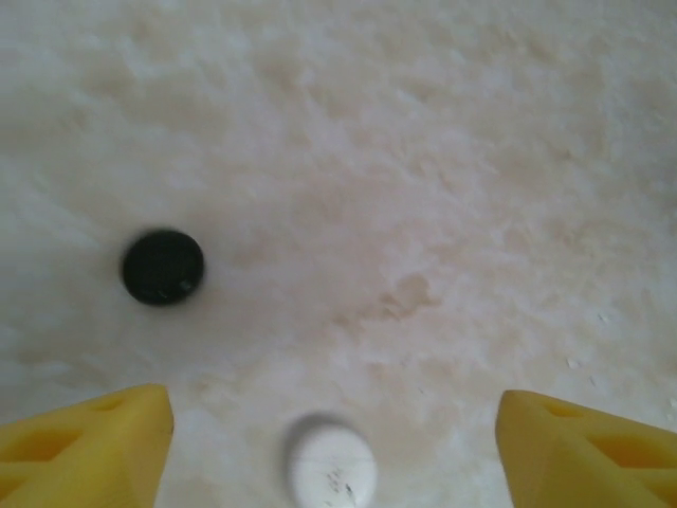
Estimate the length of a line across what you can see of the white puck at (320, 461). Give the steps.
Real size ≈ 5.3 cm
Edges: (285, 461), (374, 461)
Size in the image = 374 - 285 = 89 px
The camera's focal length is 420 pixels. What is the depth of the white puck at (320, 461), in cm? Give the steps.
Distance from the camera = focal length * real size / size in the image = 420 * 5.3 / 89 = 25.0 cm
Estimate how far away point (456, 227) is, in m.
0.323
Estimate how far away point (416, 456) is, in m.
0.252
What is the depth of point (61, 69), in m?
0.308
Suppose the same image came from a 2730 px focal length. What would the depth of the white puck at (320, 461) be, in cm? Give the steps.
Distance from the camera = focal length * real size / size in the image = 2730 * 5.3 / 89 = 162.6 cm
